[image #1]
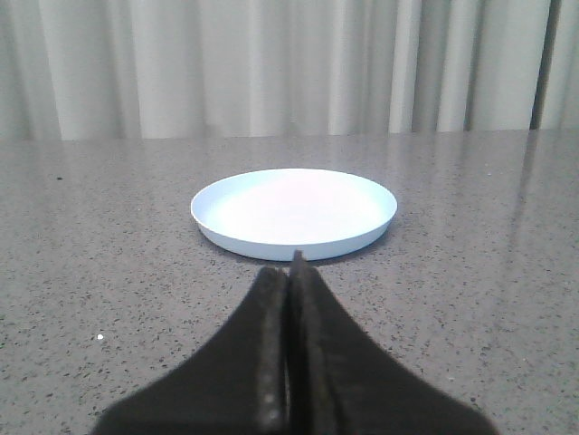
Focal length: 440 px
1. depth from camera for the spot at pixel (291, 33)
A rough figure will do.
70 cm
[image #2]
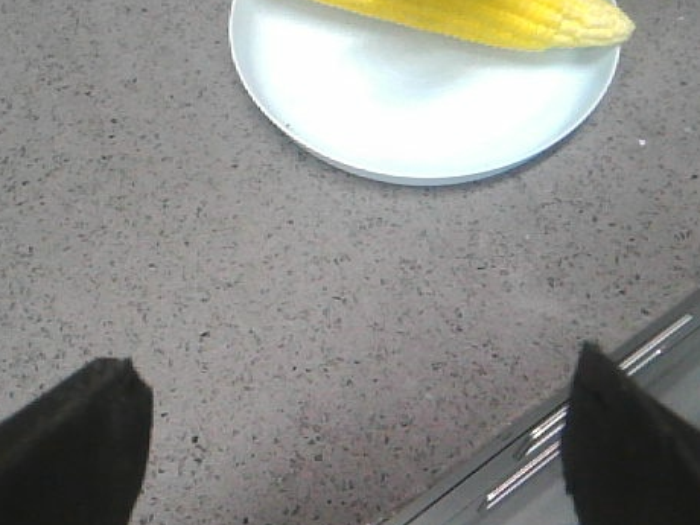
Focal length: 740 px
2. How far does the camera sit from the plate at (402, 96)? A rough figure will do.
35 cm
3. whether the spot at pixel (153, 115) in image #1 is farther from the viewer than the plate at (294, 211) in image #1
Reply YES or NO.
YES
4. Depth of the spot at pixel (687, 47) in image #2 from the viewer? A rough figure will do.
36 cm
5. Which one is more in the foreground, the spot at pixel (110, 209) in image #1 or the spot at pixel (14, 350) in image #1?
the spot at pixel (14, 350) in image #1
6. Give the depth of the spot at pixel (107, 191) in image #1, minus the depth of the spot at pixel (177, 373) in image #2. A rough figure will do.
20 cm
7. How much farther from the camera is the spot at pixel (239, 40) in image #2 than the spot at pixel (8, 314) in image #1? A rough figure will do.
7 cm
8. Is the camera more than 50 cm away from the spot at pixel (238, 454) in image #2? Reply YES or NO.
NO
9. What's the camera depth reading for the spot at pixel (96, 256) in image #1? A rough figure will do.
35 cm
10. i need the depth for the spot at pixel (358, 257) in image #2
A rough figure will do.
32 cm
